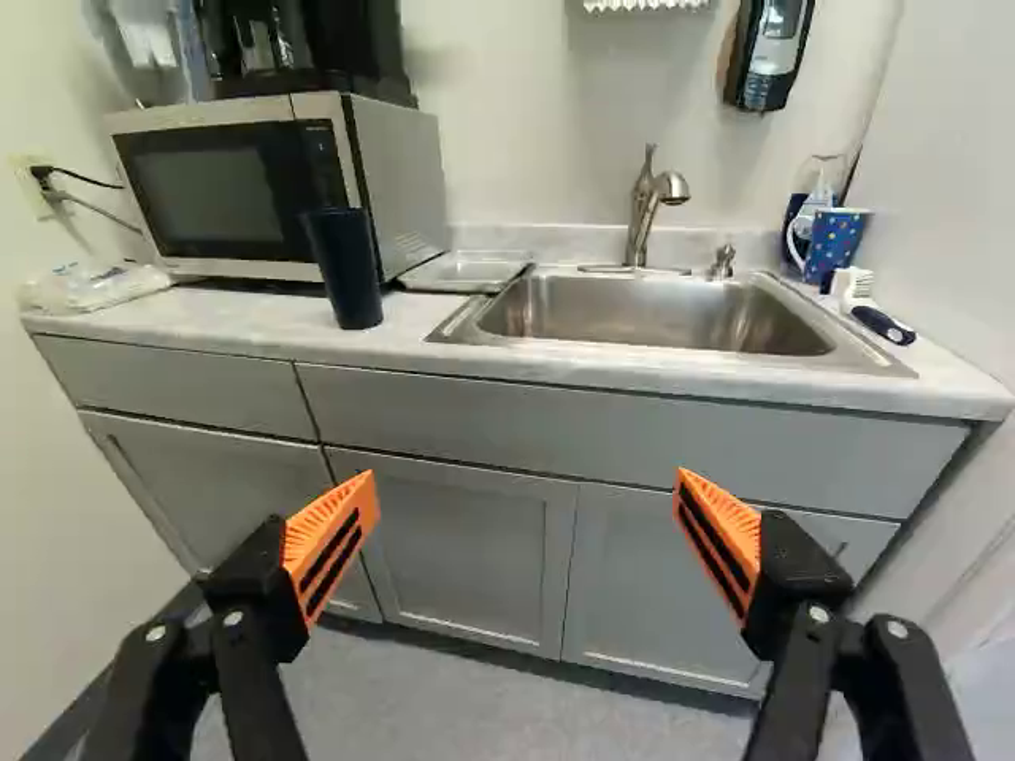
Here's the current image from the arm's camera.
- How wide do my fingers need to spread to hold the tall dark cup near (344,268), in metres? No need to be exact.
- Around 0.07 m.
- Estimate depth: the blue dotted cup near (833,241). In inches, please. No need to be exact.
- Around 29 in.
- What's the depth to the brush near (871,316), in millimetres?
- Around 564 mm.
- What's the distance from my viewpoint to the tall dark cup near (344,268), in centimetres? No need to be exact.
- Around 55 cm.
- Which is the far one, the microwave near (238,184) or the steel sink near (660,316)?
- The steel sink.
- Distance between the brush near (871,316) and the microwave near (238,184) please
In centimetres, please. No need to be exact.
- Around 106 cm.
